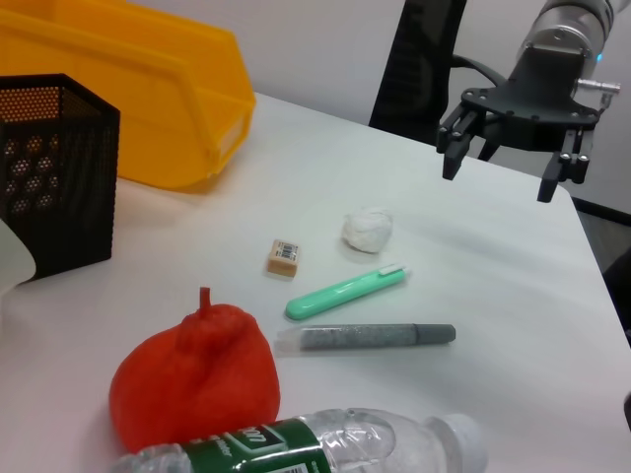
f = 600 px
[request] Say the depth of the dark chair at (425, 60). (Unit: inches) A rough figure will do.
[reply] about 70 inches
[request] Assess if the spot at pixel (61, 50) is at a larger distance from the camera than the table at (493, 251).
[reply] no
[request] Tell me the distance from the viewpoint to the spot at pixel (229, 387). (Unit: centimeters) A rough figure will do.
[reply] about 28 centimeters
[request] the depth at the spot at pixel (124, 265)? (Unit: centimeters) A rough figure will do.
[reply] about 42 centimeters
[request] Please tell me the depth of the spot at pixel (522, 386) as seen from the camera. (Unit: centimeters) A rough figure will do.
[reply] about 41 centimeters
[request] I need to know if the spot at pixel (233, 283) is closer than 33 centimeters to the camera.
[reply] no
